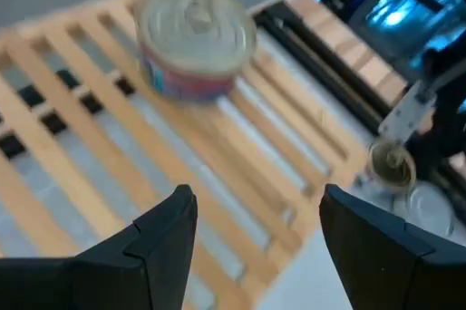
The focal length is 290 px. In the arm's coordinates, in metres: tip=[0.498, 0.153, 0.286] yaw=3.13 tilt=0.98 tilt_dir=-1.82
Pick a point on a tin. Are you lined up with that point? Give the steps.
Tin: pixel (196, 28)
Going straight down, the gripper lands at: (199, 259)
Error right in the image ≈ -0.025 m
Error up in the image ≈ 0.141 m
Image right, in the arm's axes = (cos(yaw), sin(yaw)) = (cos(3.13), sin(3.13)) = (-1.000, 0.012)
Image up, in the arm's axes = (-sin(yaw), cos(yaw)) = (-0.012, -1.000)
Move = error right × image right + error up × image up = -0.025 × (-1.000, 0.012) + 0.141 × (-0.012, -1.000) = (0.023, -0.141) m
Goal = tip + move = (0.498, 0.153) + (0.023, -0.141) = (0.521, 0.012) m
Length of the move = √(0.023² + (-0.141)²) = 0.143 m
Lined up (within 0.02 m)? 0.143 ≥ 0.02, so no
